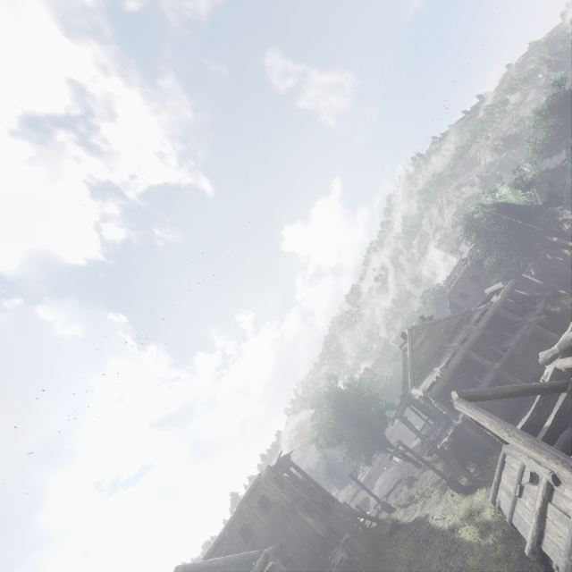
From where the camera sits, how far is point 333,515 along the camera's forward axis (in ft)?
73.7

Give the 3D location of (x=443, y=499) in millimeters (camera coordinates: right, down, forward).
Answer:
(11298, 15267, 20484)

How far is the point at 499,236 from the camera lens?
28312mm

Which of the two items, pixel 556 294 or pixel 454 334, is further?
pixel 556 294

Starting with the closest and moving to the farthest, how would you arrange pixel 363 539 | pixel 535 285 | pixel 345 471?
pixel 363 539, pixel 535 285, pixel 345 471

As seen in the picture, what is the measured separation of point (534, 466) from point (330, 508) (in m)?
18.8

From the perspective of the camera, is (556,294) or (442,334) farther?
(556,294)

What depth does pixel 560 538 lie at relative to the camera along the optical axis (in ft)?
25.7

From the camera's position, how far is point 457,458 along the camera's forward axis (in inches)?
916

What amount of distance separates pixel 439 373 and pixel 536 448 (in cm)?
1488

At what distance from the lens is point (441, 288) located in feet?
238

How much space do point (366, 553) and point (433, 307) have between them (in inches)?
2440

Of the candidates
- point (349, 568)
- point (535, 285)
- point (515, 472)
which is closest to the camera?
point (515, 472)

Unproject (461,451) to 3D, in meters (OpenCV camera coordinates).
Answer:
(14.76, 13.93, 24.03)

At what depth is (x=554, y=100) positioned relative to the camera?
31.9 m

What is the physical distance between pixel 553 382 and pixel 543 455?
5341mm

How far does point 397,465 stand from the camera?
3703 centimetres

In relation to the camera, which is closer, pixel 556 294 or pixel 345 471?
pixel 556 294

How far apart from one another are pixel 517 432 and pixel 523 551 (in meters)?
8.21

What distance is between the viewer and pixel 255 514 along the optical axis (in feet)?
68.2

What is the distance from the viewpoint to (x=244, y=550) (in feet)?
66.3

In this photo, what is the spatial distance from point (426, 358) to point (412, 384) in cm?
254

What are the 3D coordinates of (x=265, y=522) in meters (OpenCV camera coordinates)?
(-1.44, 16.88, 20.42)
